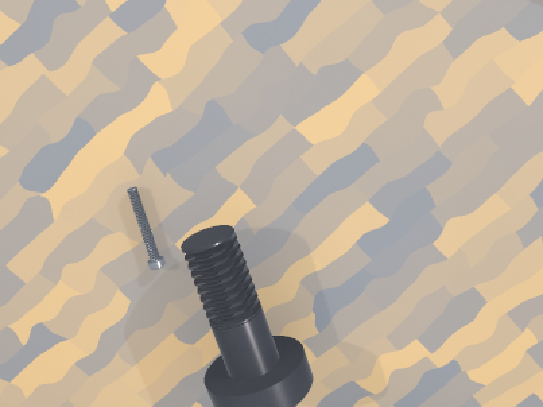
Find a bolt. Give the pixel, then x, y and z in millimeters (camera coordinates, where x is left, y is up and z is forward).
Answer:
[243,336], at (10, -45, 229)

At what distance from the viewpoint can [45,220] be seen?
0.244 m

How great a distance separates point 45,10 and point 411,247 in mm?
153

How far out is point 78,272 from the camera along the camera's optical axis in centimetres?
25.1

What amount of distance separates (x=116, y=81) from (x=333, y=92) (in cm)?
7.5

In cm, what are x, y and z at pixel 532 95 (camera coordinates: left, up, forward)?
(-9.0, 3.7, 23.8)

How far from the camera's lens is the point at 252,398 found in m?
0.225

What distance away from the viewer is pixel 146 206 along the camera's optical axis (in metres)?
0.244

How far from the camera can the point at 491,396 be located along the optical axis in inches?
10.72

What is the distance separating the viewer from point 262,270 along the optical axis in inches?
9.96

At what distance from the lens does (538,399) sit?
10.76 inches

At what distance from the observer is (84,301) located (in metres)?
0.254

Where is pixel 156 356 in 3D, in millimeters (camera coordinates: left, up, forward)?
(45, -60, 262)

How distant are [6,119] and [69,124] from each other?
2.2cm
